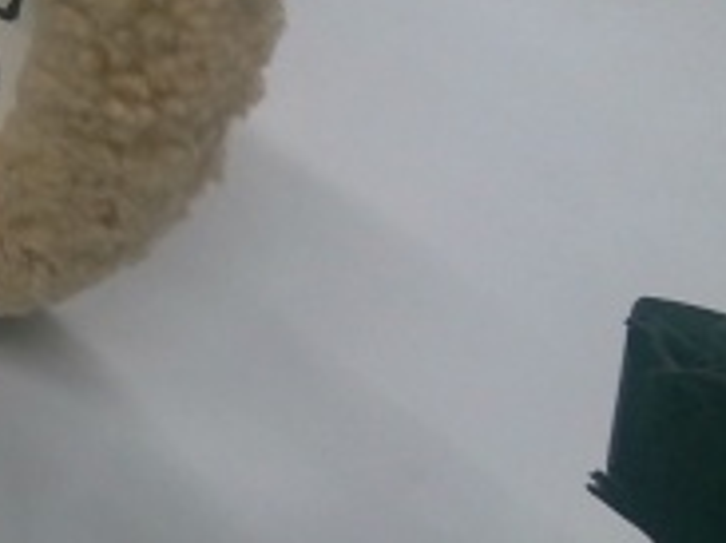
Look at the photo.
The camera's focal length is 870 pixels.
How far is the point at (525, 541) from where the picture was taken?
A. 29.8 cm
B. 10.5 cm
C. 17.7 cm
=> C
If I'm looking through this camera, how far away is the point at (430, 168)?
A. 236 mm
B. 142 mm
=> A
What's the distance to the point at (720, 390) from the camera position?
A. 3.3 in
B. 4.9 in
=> A
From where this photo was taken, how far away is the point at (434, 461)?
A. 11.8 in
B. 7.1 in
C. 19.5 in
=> B
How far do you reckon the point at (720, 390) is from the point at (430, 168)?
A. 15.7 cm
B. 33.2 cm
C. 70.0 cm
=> A
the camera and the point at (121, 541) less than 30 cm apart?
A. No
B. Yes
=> B
